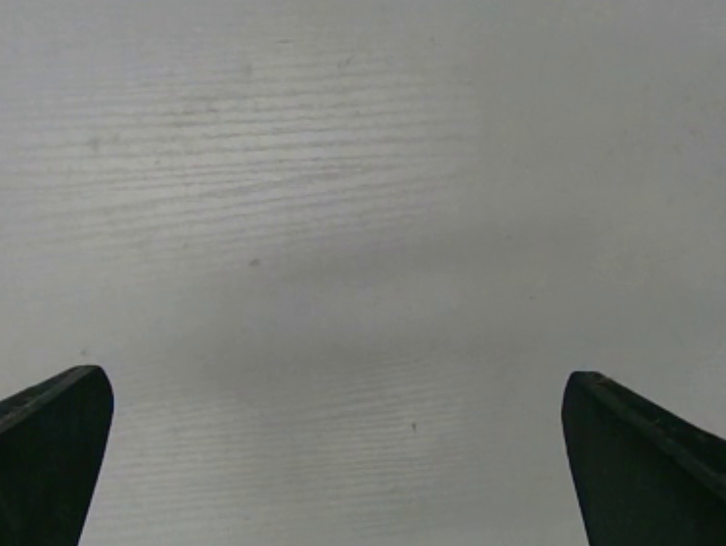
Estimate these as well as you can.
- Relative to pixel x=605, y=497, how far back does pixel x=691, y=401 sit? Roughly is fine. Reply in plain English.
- 20 cm.
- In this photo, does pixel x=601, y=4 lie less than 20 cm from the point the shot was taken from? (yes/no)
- No.
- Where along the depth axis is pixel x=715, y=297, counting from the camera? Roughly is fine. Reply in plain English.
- Looks like 32 cm.
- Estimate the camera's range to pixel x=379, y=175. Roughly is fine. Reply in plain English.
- 30 cm.
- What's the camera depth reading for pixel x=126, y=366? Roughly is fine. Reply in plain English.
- Around 30 cm.
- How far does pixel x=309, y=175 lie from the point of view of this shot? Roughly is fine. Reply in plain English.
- Its depth is about 30 cm.
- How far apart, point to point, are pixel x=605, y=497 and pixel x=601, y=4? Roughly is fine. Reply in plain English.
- ~24 cm
